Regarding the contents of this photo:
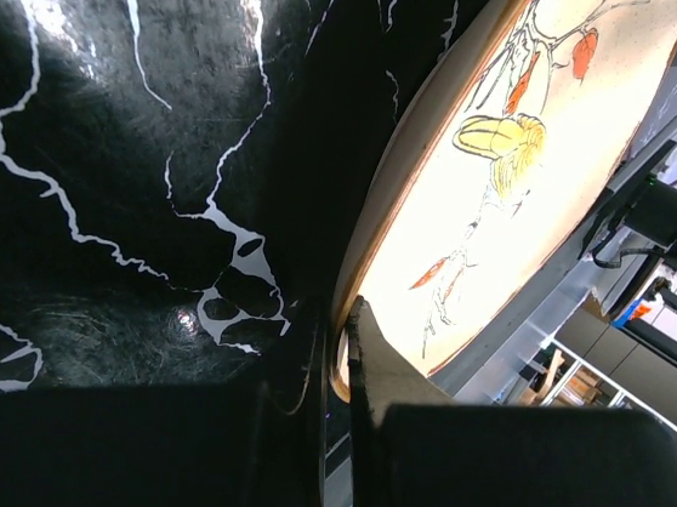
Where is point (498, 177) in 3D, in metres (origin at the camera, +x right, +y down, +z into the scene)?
(0.061, -0.029, 0.180)

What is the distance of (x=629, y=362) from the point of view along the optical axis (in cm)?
473.7

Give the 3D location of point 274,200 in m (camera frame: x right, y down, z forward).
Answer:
(-0.016, -0.013, 0.117)

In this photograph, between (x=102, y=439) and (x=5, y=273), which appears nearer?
(x=102, y=439)

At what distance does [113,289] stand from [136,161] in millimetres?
29

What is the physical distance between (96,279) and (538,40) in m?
0.138

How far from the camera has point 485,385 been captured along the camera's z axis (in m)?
0.615

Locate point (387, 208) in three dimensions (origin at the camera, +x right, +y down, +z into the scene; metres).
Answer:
(0.012, -0.012, 0.119)

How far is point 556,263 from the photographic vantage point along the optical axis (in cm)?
47.1

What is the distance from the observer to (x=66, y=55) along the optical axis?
0.067 metres

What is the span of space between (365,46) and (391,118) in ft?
0.088

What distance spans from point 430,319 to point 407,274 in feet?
0.155

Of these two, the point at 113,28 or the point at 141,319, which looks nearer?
the point at 113,28

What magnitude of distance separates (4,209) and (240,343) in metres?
0.081

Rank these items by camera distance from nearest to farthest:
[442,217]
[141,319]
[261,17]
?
[261,17], [141,319], [442,217]

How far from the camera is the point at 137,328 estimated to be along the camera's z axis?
108mm

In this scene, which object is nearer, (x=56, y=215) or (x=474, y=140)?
(x=56, y=215)

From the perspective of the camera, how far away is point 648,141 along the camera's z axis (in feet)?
1.559

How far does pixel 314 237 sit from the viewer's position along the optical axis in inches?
5.45

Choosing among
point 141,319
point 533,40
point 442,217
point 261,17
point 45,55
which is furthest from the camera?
point 442,217

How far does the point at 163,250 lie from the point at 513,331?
49.7 centimetres

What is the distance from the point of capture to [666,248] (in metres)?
0.528

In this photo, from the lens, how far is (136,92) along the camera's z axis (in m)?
0.077
